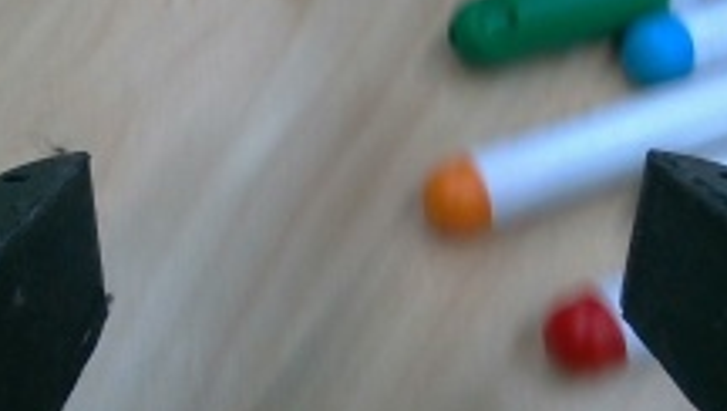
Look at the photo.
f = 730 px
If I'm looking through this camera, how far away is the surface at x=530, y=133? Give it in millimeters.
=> Around 159 millimeters
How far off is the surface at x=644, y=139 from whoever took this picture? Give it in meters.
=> Around 0.145 meters
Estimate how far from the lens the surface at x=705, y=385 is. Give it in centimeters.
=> Around 8.4 centimeters
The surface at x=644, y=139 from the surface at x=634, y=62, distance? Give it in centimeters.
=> Around 2.4 centimeters
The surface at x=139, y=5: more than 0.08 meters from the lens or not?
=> Yes
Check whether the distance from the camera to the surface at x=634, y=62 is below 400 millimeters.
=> Yes
